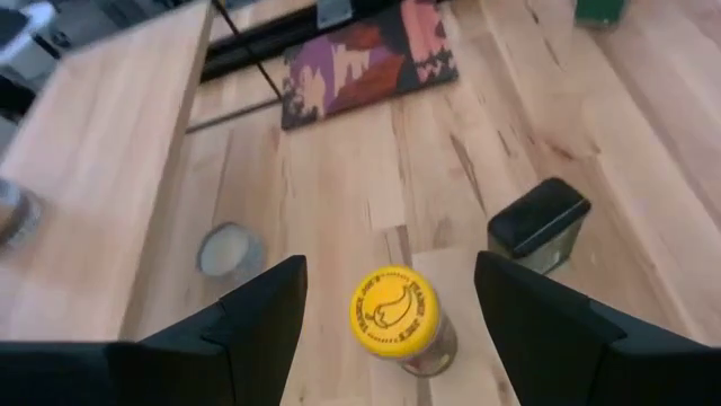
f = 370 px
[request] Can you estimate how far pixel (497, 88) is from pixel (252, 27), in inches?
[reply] 15.8 in
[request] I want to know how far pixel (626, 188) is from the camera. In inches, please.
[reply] 11.5 in
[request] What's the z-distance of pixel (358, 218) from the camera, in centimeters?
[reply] 35.6 cm
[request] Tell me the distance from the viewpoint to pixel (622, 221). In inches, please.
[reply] 11.0 in
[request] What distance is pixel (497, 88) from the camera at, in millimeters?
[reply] 383 mm
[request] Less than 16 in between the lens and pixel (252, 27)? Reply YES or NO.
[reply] NO
